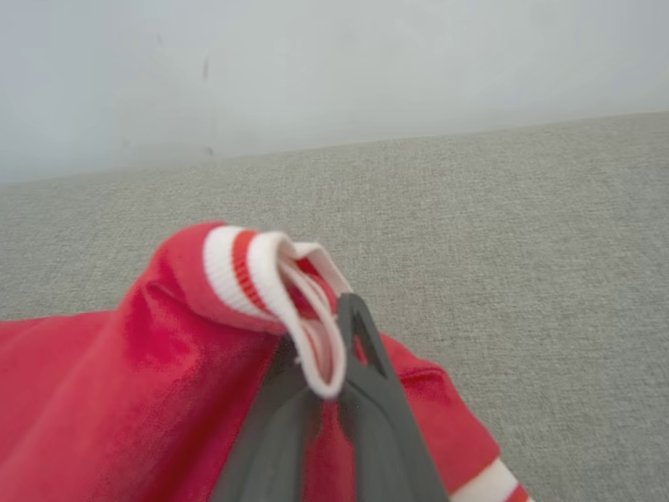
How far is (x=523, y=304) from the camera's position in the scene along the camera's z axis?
7.84 inches

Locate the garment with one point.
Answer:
(31, 445)

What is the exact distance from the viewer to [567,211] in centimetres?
24.0

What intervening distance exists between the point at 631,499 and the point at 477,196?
16.9 cm

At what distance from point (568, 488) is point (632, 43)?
17.25 inches

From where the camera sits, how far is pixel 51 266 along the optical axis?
0.888 feet

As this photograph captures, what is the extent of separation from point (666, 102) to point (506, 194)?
1.099 ft

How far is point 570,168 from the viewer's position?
0.889 feet

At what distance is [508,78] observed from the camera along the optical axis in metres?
0.449

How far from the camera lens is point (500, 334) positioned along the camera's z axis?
190 millimetres

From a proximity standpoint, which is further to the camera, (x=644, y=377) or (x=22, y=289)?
(x=22, y=289)

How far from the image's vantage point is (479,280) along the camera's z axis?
213 mm

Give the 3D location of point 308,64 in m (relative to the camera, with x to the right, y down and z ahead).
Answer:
(-0.025, -0.176, 0.445)

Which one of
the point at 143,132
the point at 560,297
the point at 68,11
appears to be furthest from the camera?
the point at 143,132

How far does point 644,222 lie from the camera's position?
0.226 m

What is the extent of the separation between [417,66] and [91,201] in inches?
12.26

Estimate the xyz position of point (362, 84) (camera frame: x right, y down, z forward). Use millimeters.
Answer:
(27, -162, 456)

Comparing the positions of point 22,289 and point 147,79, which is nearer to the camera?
point 22,289
